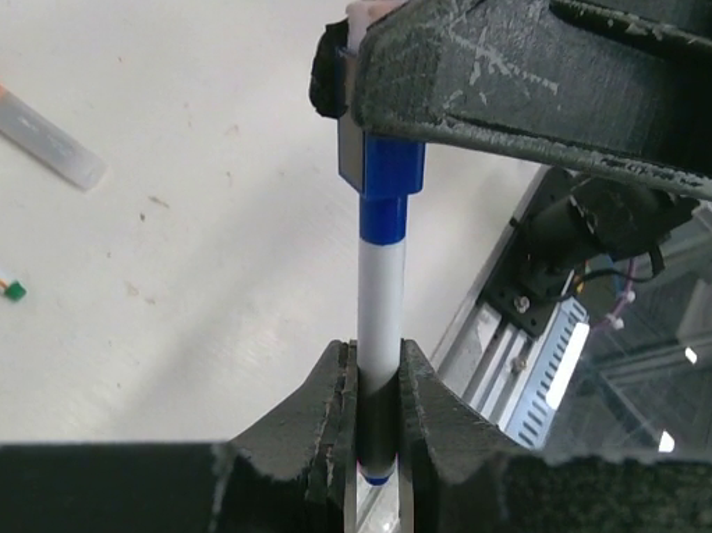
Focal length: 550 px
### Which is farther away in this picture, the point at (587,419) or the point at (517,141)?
the point at (587,419)

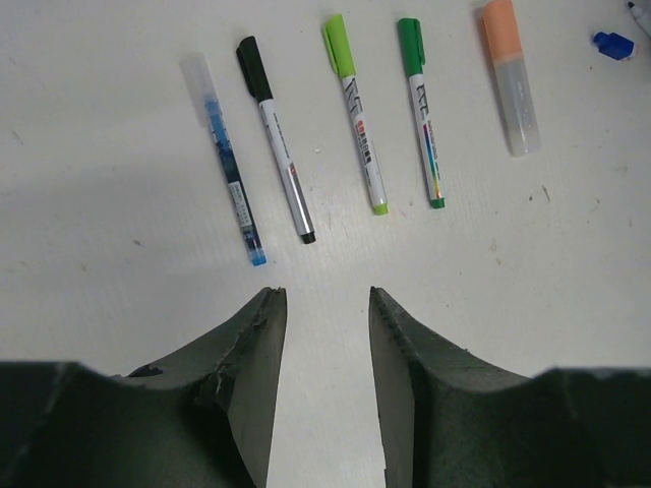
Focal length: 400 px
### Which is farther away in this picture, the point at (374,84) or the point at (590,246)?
the point at (590,246)

